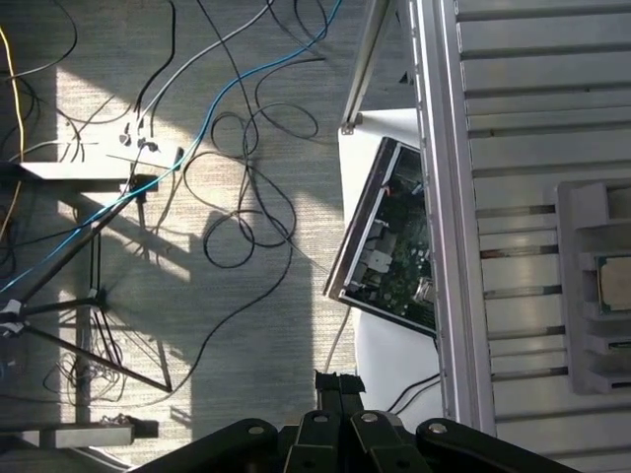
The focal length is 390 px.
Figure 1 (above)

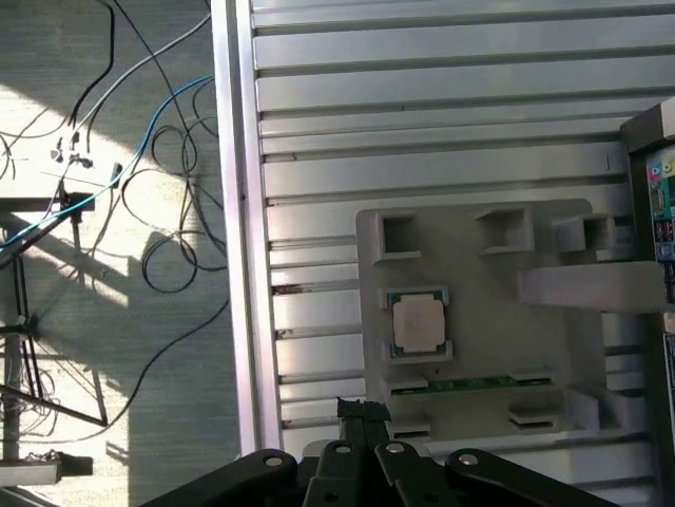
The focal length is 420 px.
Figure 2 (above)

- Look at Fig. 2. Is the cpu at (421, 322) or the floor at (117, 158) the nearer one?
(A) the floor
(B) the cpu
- (B) the cpu
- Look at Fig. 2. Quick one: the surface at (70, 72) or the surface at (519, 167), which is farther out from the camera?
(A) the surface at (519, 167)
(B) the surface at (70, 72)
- (B) the surface at (70, 72)
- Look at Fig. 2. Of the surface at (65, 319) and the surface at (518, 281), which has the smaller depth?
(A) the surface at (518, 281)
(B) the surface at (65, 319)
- (A) the surface at (518, 281)
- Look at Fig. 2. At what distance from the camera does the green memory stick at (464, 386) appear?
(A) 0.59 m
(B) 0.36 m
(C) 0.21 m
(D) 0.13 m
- (B) 0.36 m
